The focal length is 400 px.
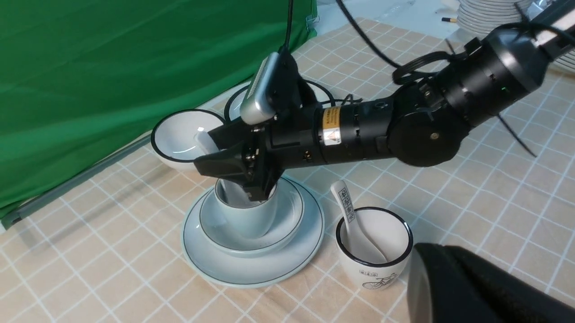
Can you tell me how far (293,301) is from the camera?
1.472ft

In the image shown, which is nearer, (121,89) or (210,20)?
(121,89)

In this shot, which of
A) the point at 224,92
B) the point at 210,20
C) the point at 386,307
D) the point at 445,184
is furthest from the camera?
the point at 224,92

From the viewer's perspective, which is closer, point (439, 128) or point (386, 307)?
point (439, 128)

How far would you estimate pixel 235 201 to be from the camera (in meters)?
0.471

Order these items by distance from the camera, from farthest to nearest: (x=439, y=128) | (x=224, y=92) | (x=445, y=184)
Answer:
(x=224, y=92) → (x=445, y=184) → (x=439, y=128)

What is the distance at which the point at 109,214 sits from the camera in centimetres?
55.8

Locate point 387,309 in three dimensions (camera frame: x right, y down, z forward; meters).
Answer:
(0.106, 0.154, 0.436)

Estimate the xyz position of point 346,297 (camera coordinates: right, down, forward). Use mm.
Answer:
(63, 145, 448)

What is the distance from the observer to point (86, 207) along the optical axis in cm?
57.0

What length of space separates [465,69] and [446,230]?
0.837 feet

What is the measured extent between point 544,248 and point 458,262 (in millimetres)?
478

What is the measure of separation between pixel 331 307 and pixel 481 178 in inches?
11.50

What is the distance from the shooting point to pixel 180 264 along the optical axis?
494mm

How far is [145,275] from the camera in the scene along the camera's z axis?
0.485 m

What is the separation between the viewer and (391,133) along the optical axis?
0.337 m

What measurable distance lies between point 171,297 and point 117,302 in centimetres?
6.1

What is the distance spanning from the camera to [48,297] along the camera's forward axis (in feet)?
1.544

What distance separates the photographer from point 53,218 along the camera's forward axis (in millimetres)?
558

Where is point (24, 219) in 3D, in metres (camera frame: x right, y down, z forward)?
(-0.363, 0.073, 0.559)

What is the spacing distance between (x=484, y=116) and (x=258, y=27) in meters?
0.551

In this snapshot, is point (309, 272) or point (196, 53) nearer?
point (309, 272)

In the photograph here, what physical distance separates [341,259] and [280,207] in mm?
121
